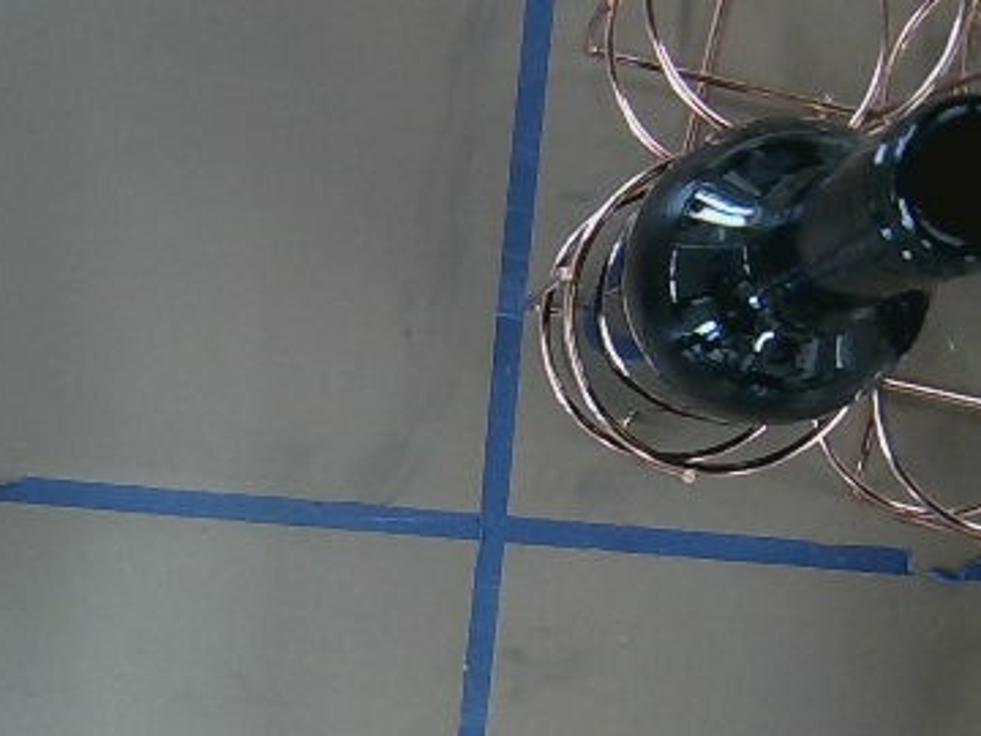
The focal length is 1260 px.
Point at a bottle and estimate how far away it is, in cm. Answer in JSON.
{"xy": [788, 252], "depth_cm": 25.7}
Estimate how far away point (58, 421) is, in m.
0.459
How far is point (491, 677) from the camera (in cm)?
47.1
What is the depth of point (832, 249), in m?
0.232
